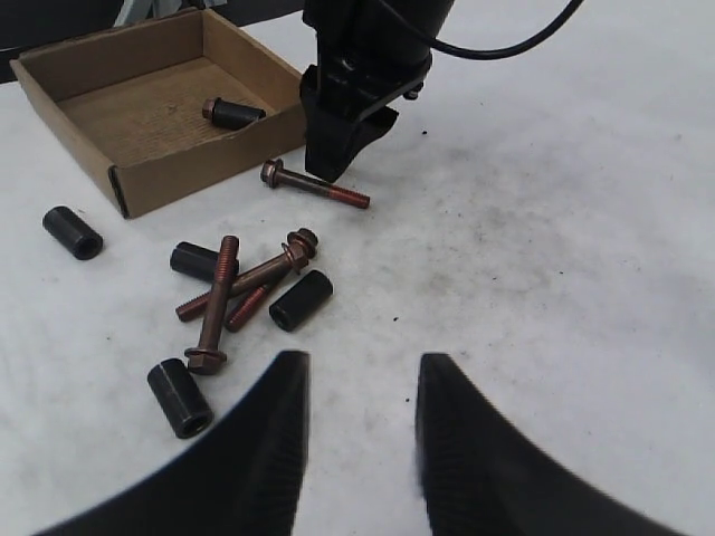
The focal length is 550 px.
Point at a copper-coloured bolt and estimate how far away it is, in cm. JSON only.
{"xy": [244, 312], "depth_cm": 28.9}
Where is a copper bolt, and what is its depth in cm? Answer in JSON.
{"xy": [298, 251], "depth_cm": 29.6}
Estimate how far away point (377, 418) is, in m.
0.261
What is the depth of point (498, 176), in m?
0.394
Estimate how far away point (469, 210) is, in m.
0.367
